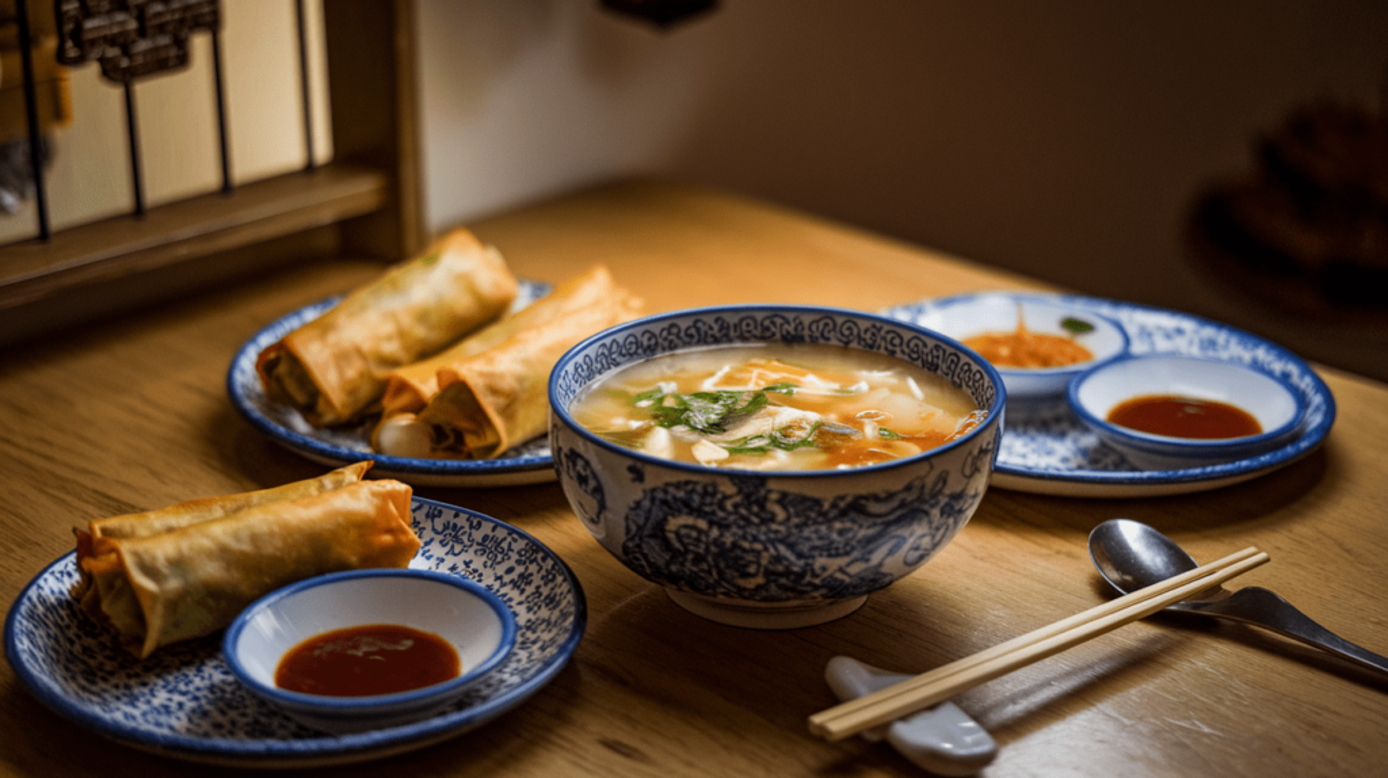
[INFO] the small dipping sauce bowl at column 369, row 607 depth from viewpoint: 57cm.
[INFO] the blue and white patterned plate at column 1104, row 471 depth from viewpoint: 72cm.
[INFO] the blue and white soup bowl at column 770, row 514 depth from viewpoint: 53cm.
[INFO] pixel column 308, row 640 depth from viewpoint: 56cm.
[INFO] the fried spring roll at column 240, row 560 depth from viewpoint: 57cm.
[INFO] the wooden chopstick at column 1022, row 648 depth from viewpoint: 57cm.
